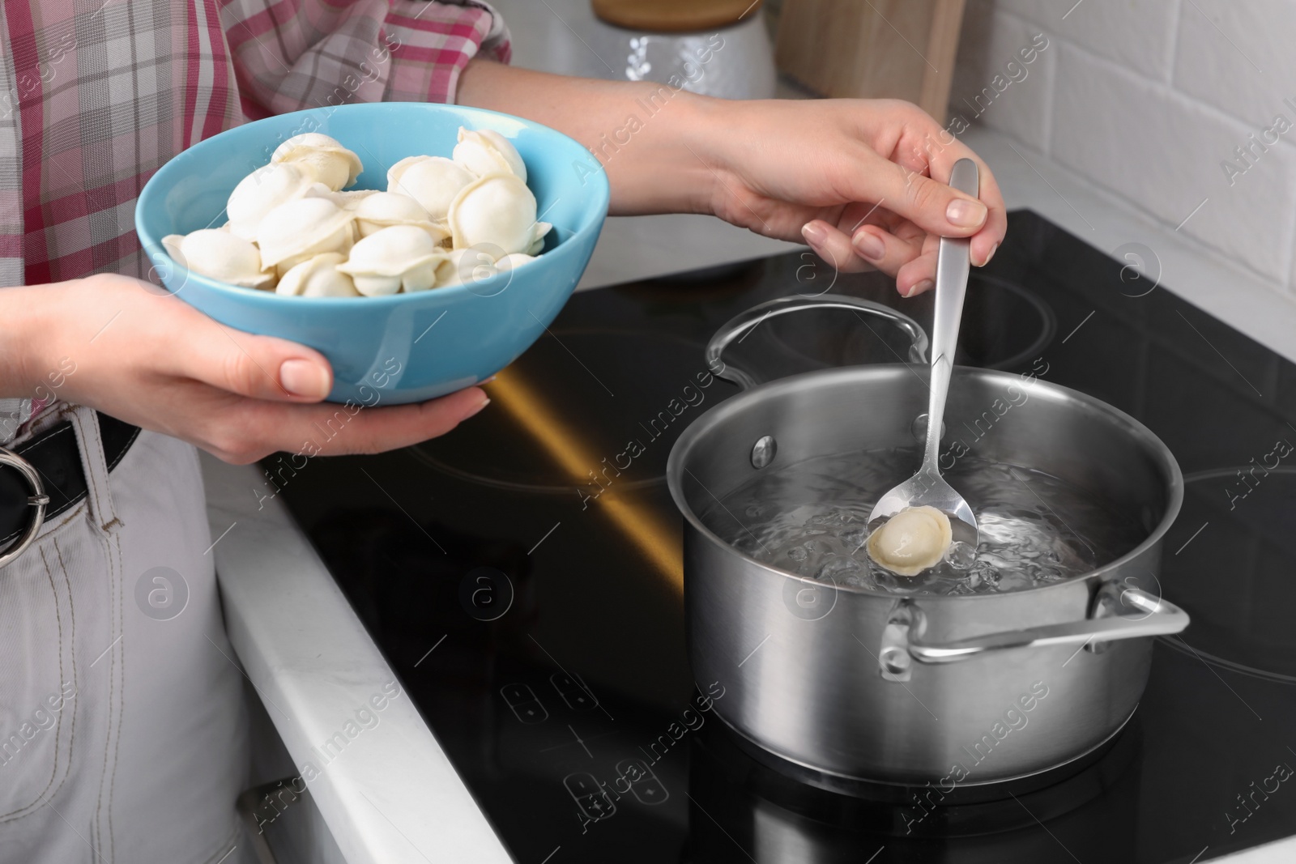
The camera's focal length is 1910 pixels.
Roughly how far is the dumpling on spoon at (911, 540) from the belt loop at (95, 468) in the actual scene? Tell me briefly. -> Close to 0.35 meters.
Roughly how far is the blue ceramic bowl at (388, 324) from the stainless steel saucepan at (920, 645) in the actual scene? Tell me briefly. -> Close to 0.23 meters.
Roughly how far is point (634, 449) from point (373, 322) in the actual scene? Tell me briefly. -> Close to 0.31 meters.
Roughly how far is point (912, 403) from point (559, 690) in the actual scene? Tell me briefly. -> Close to 0.21 meters.
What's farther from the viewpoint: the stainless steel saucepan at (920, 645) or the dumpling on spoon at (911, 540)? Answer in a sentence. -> I'd go with the dumpling on spoon.
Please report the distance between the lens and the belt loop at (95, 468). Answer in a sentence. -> It's roughly 0.83 meters from the lens.
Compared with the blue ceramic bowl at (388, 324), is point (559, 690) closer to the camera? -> no
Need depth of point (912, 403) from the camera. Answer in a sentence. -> It's 0.87 meters away.
